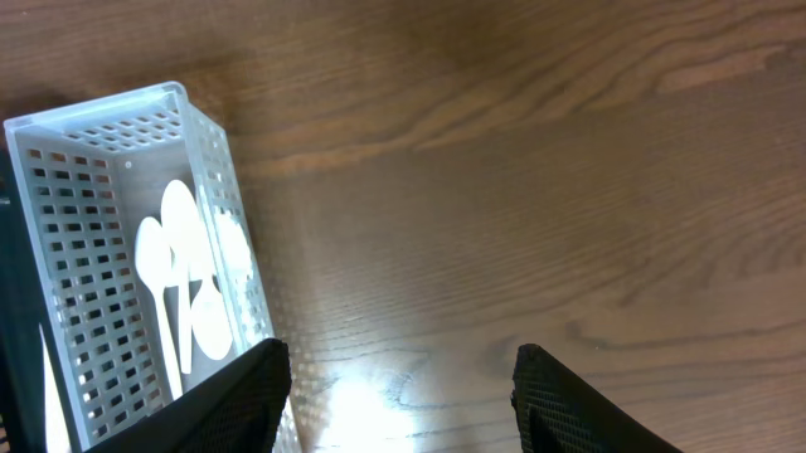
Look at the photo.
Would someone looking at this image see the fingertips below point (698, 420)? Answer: no
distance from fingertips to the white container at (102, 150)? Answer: 36.0 centimeters
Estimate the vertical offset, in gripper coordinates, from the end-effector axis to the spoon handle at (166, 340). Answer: down: 16.9 centimeters
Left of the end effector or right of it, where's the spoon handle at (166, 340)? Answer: left
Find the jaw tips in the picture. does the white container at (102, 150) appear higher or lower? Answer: higher
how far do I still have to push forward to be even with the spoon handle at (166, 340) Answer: 20.8 centimeters
